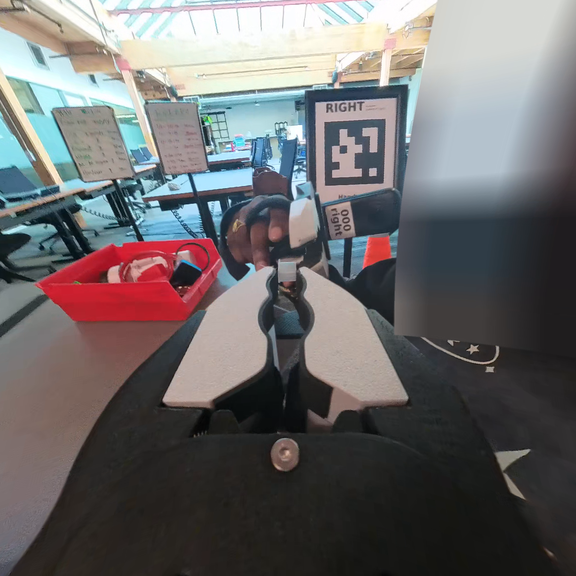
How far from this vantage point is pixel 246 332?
8.4cm

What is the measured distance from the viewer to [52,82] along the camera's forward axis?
4564 mm

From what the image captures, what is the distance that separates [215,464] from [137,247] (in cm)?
71.3

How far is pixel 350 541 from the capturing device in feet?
0.128

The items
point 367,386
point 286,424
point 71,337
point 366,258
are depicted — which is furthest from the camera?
point 366,258

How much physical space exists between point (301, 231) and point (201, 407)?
119mm

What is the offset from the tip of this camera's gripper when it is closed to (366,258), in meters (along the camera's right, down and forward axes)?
(0.519, -0.185, 1.448)

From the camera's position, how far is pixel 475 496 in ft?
0.153

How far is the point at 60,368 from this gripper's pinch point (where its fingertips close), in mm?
496

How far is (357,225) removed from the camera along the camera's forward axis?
0.269 metres

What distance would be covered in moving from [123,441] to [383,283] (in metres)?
0.366

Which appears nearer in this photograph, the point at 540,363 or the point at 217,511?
the point at 217,511

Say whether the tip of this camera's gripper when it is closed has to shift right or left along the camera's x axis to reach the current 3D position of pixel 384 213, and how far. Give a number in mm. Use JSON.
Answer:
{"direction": "right", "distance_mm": 101}

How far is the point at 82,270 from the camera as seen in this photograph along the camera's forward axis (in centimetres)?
55.8

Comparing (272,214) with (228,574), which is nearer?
(228,574)

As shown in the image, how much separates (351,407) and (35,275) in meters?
3.648

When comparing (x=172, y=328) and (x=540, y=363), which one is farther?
(x=172, y=328)

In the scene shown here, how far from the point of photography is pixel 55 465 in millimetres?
282

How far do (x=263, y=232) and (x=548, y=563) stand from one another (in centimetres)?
20.9

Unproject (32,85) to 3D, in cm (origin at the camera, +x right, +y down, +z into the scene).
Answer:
(-455.4, -361.2, 430.8)

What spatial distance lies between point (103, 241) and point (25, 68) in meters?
3.842

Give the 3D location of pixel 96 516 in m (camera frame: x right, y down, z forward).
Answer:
(-0.033, 0.039, 0.042)

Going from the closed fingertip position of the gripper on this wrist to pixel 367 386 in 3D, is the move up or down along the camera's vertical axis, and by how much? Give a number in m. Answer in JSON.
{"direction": "down", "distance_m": 0.037}

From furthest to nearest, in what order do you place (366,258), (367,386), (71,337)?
1. (366,258)
2. (71,337)
3. (367,386)

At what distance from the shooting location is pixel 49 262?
2.849 m

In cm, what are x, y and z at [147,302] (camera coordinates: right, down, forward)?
(-27.0, 2.7, 46.3)

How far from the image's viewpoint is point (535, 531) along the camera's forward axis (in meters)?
0.155
